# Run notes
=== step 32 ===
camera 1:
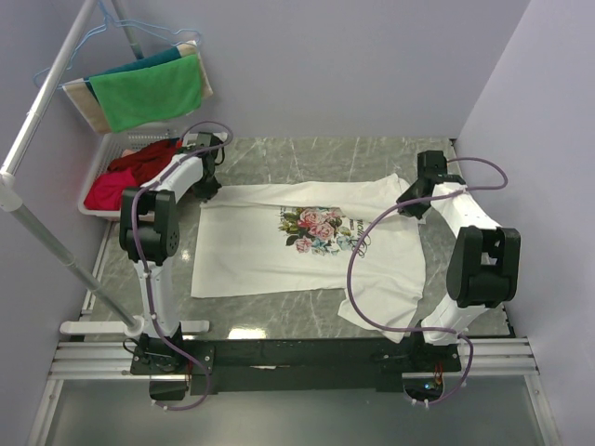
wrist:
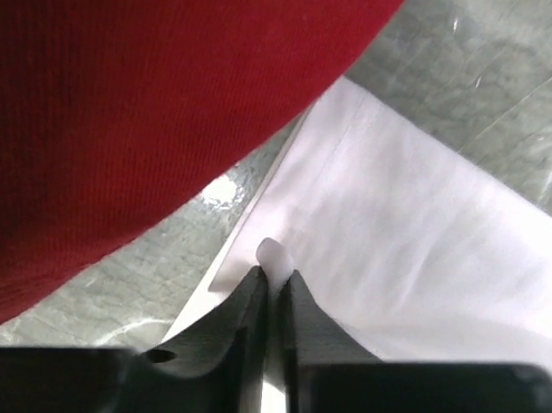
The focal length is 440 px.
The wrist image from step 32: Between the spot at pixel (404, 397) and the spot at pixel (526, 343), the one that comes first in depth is the spot at pixel (404, 397).
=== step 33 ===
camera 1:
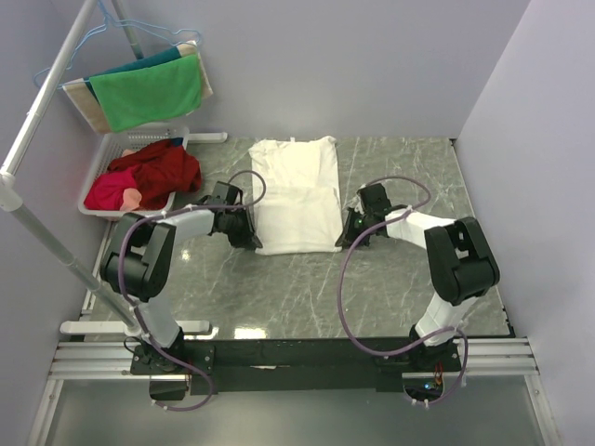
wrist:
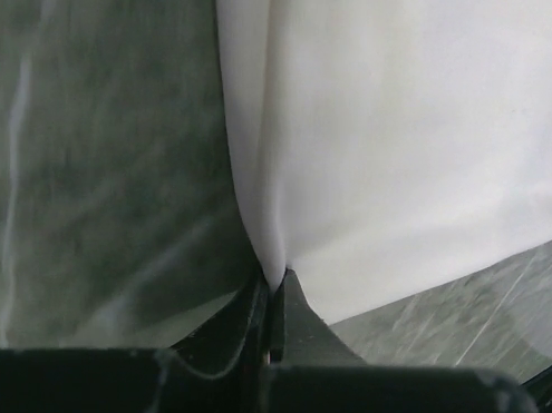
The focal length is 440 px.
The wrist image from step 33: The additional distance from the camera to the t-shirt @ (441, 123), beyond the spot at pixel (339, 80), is 2.9 cm.
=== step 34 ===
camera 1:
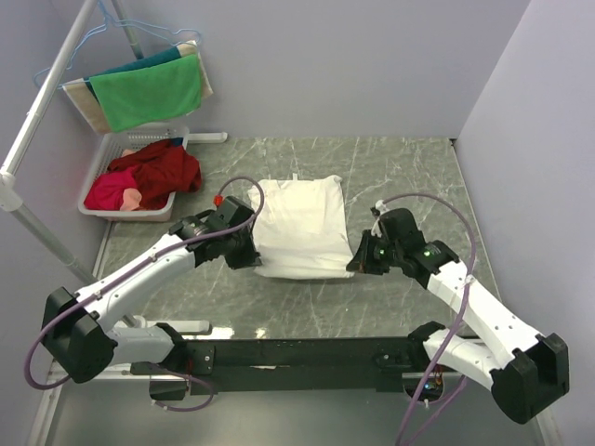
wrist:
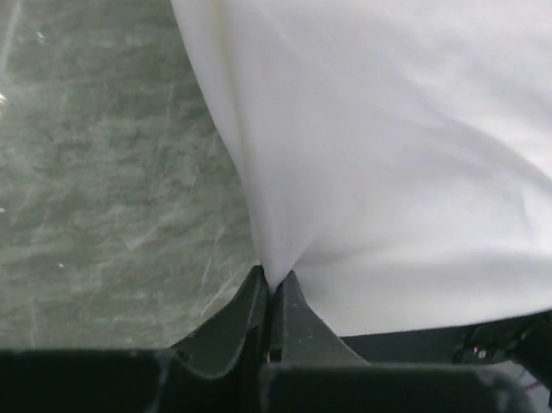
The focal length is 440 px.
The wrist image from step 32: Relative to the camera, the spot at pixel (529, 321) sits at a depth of 17.7 cm.
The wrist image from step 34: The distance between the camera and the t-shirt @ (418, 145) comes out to 23.7 cm.
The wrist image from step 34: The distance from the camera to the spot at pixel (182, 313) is 30.0 cm.
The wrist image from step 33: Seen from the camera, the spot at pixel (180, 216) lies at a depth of 12.5 cm.
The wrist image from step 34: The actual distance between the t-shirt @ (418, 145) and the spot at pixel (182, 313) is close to 18.9 cm.
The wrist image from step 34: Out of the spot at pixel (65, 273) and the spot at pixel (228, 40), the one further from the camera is the spot at pixel (65, 273).
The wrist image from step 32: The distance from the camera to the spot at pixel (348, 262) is 17.5 cm.
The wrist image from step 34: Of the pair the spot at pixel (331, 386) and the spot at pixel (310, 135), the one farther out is the spot at pixel (310, 135).
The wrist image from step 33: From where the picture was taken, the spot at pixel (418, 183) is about 16.5 cm away.
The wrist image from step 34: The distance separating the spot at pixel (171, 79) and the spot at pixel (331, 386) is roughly 22.0 cm.
